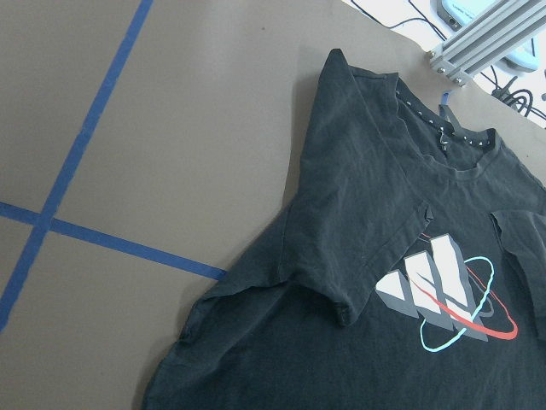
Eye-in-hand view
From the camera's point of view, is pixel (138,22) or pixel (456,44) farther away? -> Pixel (456,44)
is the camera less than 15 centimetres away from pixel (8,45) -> No
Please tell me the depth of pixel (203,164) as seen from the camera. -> 36.6 centimetres
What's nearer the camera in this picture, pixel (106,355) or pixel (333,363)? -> Pixel (106,355)
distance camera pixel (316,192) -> 39.3 centimetres
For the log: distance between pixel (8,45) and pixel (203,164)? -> 18.2 centimetres
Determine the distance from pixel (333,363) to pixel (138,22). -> 37.0 centimetres
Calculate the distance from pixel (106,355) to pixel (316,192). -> 22.9 centimetres
